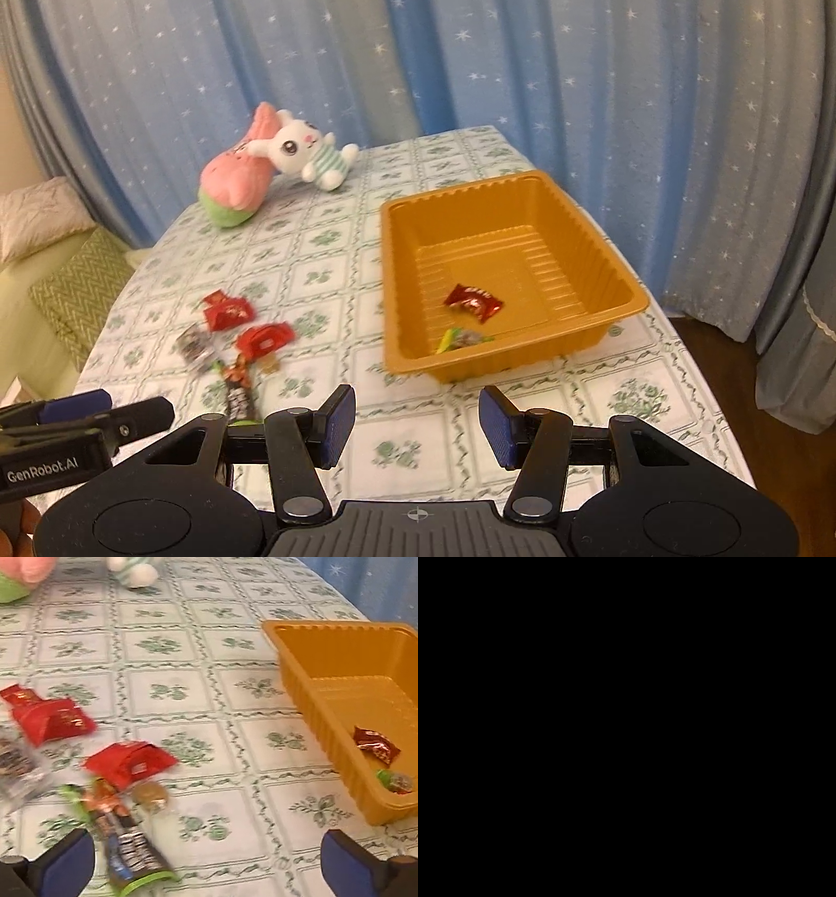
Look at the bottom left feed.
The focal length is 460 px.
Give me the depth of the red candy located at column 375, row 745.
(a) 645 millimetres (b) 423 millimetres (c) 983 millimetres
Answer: b
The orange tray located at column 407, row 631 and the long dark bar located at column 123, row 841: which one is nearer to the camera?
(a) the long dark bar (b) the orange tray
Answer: a
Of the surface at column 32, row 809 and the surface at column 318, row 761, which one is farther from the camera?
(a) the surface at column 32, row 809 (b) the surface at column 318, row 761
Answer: b
